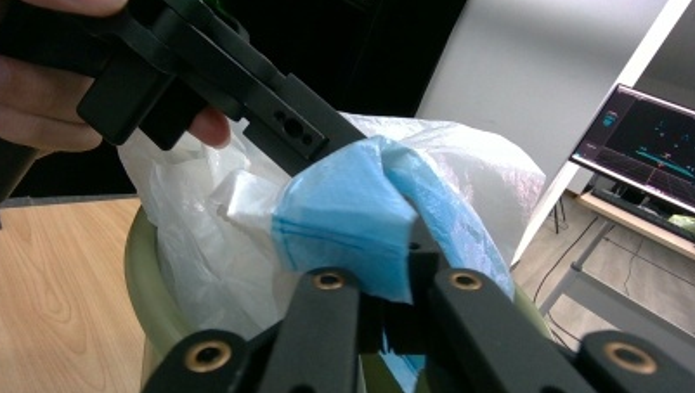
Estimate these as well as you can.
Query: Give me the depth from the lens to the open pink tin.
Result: open pink tin not found
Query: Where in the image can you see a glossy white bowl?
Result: not in the image
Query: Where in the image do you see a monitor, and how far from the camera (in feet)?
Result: (659, 151), 5.0 feet
